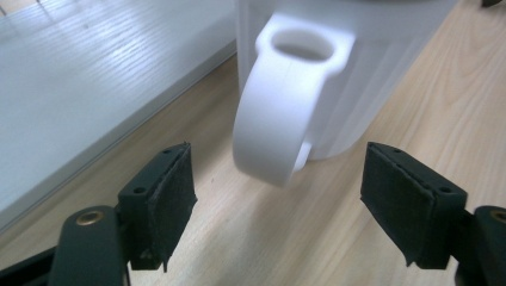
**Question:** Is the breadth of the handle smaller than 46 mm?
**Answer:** Yes

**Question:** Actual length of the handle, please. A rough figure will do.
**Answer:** 51 mm

